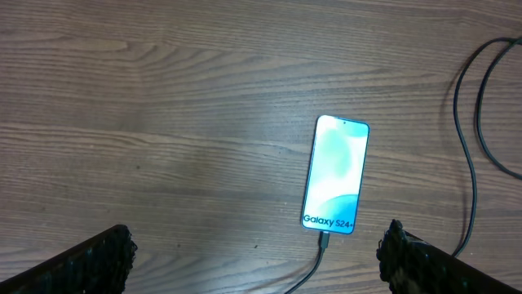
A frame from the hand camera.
The phone has a width of 7.5 centimeters.
